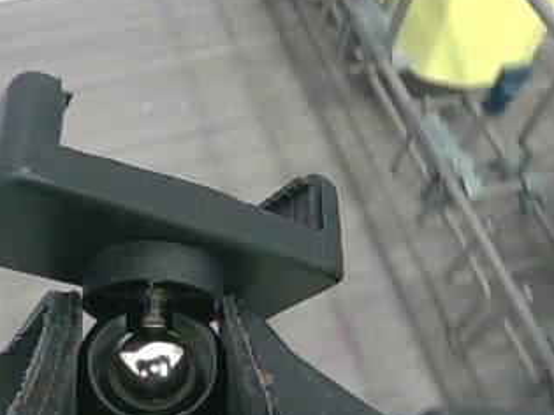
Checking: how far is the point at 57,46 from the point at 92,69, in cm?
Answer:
About 2.8 cm.
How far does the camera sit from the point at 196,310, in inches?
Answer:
About 5.0 in.
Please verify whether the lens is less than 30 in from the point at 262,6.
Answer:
Yes.
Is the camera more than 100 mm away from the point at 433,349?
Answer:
Yes.
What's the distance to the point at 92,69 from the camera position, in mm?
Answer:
About 388 mm.
